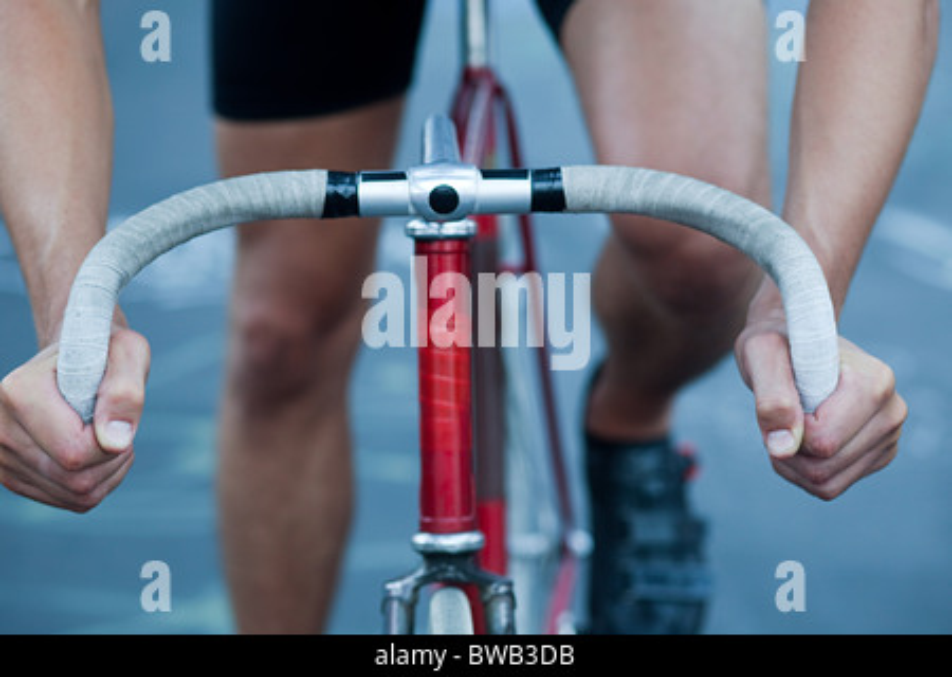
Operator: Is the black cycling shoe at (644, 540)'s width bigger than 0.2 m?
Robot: No.
